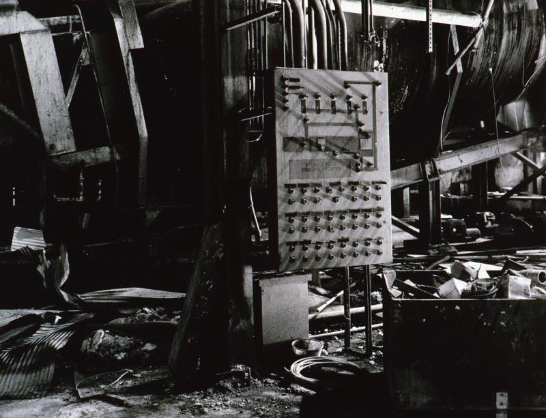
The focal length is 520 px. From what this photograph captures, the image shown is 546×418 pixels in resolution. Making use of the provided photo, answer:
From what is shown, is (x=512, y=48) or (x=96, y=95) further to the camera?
(x=512, y=48)

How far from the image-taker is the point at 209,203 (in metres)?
3.63

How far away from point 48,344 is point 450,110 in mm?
5307

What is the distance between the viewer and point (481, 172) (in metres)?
9.87

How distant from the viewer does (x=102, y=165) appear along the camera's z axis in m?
5.18

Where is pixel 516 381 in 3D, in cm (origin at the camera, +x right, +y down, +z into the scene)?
(126, 89, 267)

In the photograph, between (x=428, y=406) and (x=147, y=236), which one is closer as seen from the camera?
(x=428, y=406)

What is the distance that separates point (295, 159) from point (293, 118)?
26 centimetres

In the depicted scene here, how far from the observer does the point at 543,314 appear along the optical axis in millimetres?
2641

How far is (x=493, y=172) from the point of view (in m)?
13.0

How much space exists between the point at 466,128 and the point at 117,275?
26.2 ft

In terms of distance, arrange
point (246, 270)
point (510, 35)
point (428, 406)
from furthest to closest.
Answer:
point (510, 35), point (246, 270), point (428, 406)

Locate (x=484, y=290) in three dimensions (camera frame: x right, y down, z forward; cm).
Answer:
(120, 46, 295)

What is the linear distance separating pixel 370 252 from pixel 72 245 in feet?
10.7

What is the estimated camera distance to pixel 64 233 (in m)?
5.45

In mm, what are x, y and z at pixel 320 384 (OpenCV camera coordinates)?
(292, 1080, 3189)

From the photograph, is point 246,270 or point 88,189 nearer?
point 246,270

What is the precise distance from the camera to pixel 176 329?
404 cm

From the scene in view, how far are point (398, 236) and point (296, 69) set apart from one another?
708 centimetres

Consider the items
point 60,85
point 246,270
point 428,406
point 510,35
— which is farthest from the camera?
point 510,35

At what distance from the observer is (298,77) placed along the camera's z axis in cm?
328

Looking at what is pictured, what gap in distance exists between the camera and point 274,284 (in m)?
3.66

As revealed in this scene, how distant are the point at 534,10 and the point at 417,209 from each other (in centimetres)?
673
